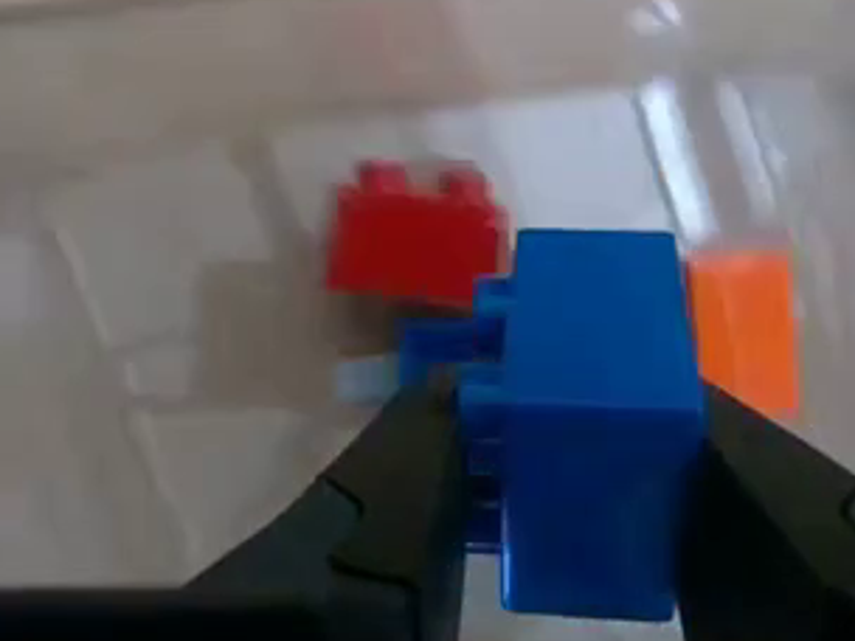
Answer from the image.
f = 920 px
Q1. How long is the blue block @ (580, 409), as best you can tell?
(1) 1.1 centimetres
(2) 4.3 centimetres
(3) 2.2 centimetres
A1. 2

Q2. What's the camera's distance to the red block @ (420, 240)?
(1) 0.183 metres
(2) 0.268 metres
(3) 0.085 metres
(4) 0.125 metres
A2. 1

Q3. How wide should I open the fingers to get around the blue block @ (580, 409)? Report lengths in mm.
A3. 22 millimetres

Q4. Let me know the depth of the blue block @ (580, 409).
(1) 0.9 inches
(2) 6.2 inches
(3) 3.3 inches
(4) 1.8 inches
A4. 3

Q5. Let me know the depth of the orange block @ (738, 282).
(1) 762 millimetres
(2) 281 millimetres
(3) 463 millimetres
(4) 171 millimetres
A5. 4

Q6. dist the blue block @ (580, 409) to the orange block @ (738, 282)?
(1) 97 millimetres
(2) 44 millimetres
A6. 1

